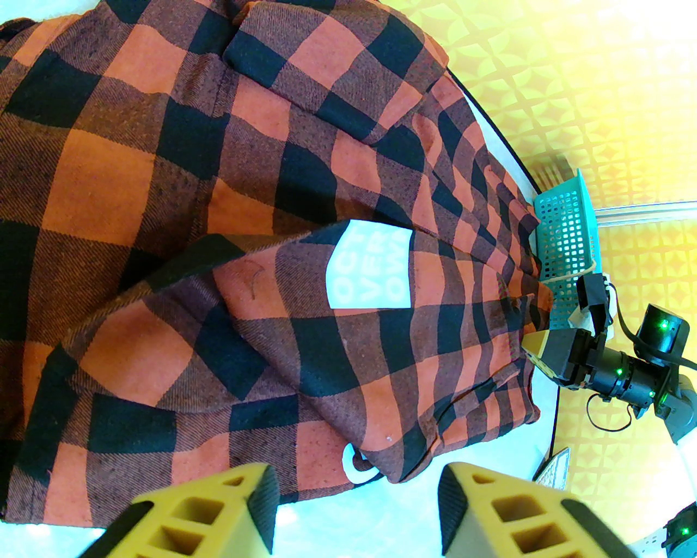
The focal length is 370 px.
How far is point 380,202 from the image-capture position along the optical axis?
240 millimetres

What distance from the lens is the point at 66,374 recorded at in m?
0.100

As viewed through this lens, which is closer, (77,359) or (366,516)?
(77,359)

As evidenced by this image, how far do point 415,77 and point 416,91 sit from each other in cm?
1.1

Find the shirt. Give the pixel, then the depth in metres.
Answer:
(217,218), 0.159 metres

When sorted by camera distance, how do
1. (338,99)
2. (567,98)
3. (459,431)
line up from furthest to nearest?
(567,98) → (459,431) → (338,99)

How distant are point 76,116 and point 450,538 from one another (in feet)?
0.637

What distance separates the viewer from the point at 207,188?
0.509 ft

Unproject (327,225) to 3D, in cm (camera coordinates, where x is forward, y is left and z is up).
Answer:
(19.8, 1.1, 3.5)

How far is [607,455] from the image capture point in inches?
23.42

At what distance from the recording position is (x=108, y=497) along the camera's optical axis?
0.348ft

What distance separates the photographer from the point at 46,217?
0.096 m

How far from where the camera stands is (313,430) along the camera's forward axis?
190 millimetres

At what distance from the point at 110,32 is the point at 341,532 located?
0.323m

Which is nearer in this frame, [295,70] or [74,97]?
[74,97]

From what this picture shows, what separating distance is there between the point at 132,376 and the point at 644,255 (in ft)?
3.050

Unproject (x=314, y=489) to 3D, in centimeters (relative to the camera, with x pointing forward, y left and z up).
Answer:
(18.4, 1.9, -11.3)

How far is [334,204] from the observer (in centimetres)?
21.3
